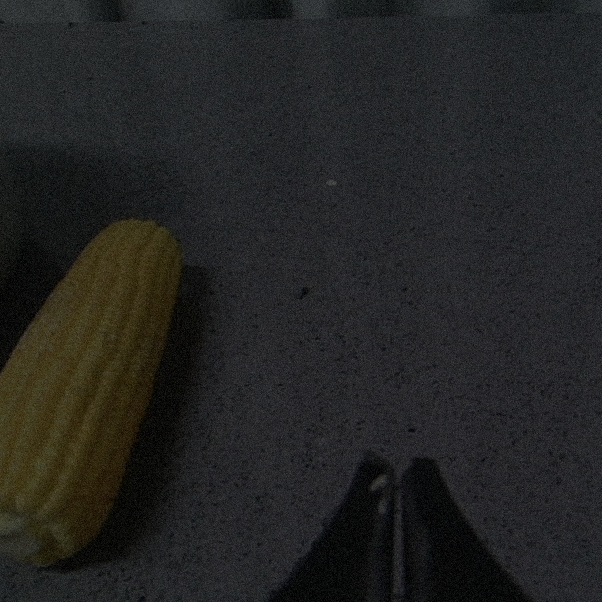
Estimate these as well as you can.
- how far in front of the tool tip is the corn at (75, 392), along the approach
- Something like 112 mm.
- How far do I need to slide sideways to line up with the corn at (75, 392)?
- 109 mm to the left.
